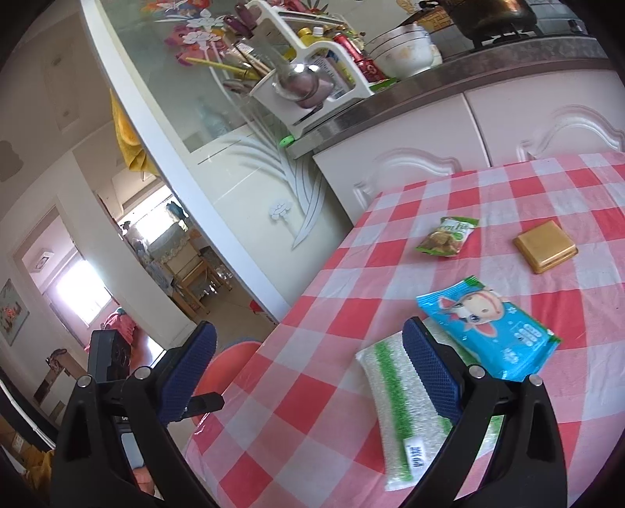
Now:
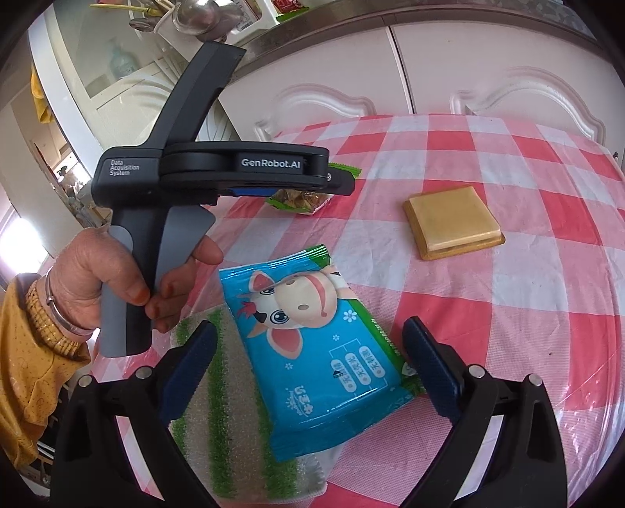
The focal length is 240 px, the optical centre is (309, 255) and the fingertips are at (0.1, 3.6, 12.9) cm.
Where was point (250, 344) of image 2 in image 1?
[468, 335]
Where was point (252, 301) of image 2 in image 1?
[453, 312]
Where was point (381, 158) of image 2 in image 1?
[485, 209]
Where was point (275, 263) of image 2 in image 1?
[447, 290]
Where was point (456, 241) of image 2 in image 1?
[552, 257]
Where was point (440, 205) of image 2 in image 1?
[538, 237]
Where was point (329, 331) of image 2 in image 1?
[505, 320]
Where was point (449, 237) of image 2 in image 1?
[548, 255]
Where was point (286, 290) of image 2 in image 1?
[470, 303]
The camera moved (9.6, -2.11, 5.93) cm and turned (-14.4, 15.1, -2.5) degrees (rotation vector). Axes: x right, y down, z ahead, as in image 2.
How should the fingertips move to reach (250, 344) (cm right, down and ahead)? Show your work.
In image 1: (468, 335)
Lens distortion: too large to triangulate
Estimated depth ≈ 10.9 cm
Right of the camera ≈ -2.9 cm
Down from the camera ≈ 4.4 cm
From the fingertips = (right, down, depth) - fingertips = (-2.9, 4.4, 10.9) - (0.1, 3.6, 12.9) = (-3.0, 0.8, -2.0) cm
Between the fingers? maybe
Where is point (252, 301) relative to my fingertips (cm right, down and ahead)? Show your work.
In image 1: (453, 312)
Lens distortion: too large to triangulate
Estimated depth ≈ 12.9 cm
Right of the camera ≈ -3.2 cm
Down from the camera ≈ 2.6 cm
From the fingertips = (right, down, depth) - fingertips = (-3.2, 2.6, 12.9) - (0.1, 3.6, 12.9) = (-3.3, -1.0, 0.0) cm
Between the fingers? maybe
